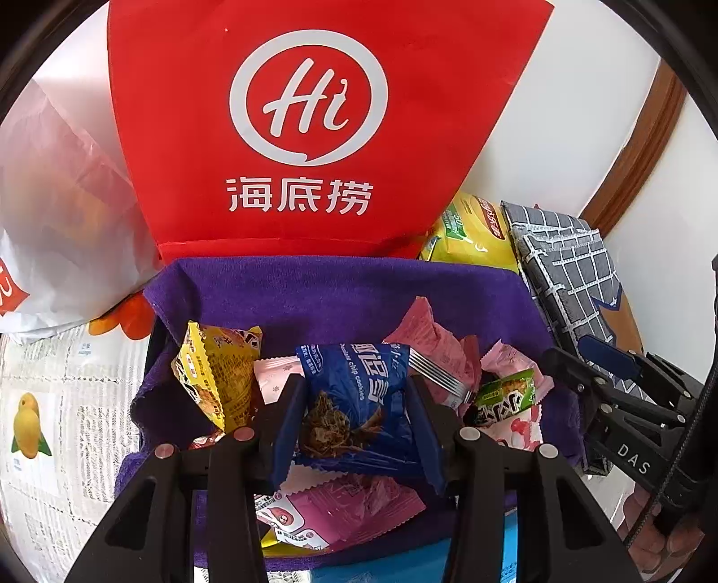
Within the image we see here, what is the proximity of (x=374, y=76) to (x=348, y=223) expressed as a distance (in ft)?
0.350

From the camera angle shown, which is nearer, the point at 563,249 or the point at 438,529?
the point at 438,529

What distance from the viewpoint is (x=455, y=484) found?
0.061 m

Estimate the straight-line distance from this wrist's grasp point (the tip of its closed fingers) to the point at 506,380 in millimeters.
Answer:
112

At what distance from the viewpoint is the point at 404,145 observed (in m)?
0.142

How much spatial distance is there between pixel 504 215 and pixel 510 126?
122 mm

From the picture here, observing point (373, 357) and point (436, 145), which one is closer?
point (373, 357)

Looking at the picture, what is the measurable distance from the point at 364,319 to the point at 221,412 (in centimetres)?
13.8

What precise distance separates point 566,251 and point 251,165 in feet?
1.290

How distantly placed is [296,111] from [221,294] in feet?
0.476

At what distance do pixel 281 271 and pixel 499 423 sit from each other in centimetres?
19.3

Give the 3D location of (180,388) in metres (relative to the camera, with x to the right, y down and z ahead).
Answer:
(-0.113, 0.050, 0.149)

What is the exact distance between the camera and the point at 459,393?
6.42 inches

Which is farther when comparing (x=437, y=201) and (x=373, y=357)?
(x=437, y=201)

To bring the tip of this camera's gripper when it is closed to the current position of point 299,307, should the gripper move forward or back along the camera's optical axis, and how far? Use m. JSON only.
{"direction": "forward", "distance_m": 0.086}

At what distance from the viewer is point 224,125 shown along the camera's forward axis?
0.112 m

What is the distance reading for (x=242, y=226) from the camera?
17.7cm

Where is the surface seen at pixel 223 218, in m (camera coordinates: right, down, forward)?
(-0.090, -0.064, 0.167)

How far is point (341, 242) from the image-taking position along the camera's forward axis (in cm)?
20.7

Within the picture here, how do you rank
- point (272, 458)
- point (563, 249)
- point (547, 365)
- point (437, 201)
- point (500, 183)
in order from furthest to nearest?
point (500, 183)
point (563, 249)
point (437, 201)
point (547, 365)
point (272, 458)

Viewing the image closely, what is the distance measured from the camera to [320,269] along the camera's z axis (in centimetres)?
21.1

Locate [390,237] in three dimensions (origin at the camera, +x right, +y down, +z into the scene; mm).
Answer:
(29, -58, 210)

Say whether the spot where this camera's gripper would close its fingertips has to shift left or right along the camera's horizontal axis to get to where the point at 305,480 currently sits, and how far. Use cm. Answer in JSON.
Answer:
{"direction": "left", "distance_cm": 2.1}

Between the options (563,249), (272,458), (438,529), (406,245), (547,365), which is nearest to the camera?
(272,458)

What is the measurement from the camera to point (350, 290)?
0.227 m

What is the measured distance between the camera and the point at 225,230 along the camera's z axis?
0.579 feet

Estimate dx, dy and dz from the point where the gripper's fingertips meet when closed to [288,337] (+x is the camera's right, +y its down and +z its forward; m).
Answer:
(-0.050, -0.015, 0.074)
